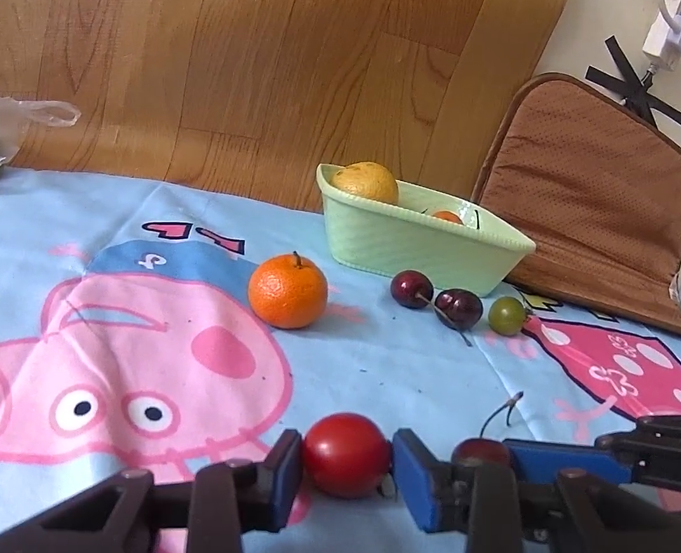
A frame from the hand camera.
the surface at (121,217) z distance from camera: 32.9 cm
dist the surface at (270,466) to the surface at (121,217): 27.8 cm
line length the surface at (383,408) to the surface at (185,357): 9.2 cm
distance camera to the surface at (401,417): 20.3 cm
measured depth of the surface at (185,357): 20.2 cm
